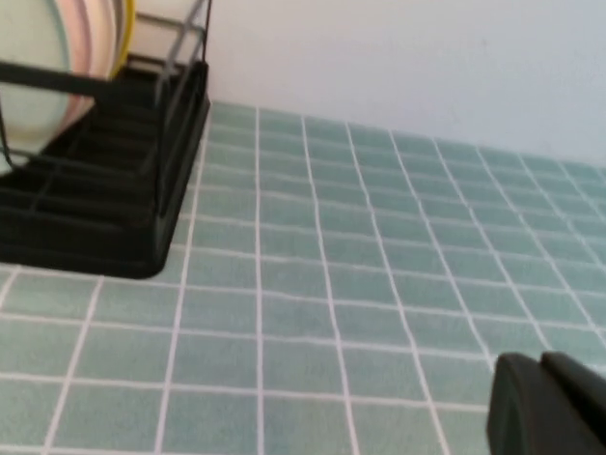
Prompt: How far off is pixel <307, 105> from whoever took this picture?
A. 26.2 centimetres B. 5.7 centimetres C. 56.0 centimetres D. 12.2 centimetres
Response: C

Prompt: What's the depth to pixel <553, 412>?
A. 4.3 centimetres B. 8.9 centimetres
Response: B

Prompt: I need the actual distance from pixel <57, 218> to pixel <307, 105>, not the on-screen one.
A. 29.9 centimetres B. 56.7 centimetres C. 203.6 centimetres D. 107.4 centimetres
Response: A

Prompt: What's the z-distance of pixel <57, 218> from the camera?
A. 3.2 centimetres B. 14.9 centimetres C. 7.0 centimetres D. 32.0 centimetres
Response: D

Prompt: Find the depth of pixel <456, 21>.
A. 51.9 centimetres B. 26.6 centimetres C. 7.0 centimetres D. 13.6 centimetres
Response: A

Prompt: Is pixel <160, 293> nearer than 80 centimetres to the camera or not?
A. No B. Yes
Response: B

